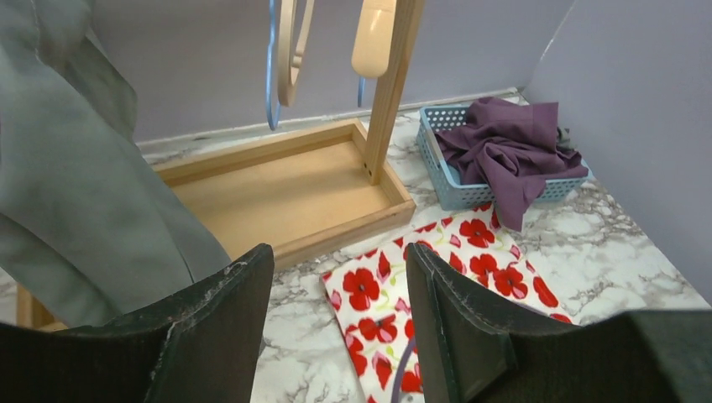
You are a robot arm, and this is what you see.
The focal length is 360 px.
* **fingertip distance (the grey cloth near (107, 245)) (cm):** 15.0
